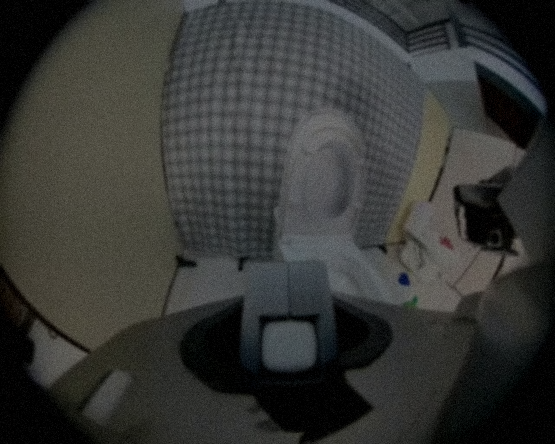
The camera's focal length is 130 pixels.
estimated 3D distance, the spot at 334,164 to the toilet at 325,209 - 201 millimetres.
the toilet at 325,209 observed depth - 570 millimetres.
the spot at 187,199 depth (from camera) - 709 millimetres.
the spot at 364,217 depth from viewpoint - 968 millimetres.
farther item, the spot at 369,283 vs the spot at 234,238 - The spot at 234,238.
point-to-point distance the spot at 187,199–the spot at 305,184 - 716 millimetres.
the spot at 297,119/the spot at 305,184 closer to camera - The spot at 305,184.
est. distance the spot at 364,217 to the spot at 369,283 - 719 millimetres.
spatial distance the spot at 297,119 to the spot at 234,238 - 790 millimetres.
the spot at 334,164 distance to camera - 505 millimetres.
